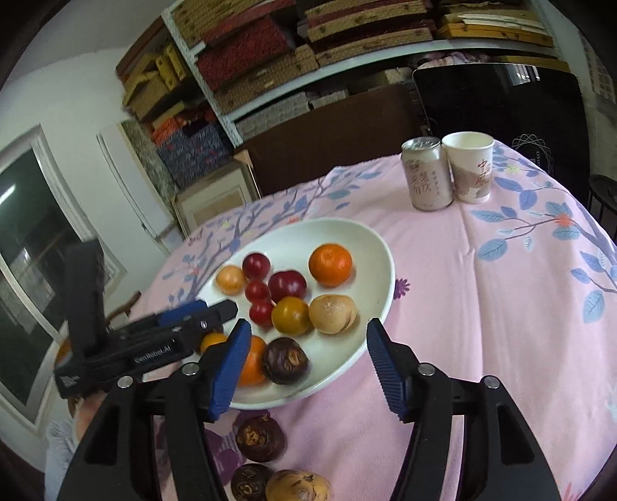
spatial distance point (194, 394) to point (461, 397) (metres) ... 0.09
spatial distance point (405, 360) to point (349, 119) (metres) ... 1.05
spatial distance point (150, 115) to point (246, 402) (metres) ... 1.74
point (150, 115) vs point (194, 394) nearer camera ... point (194, 394)
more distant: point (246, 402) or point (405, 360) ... point (246, 402)
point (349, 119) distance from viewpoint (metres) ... 0.89
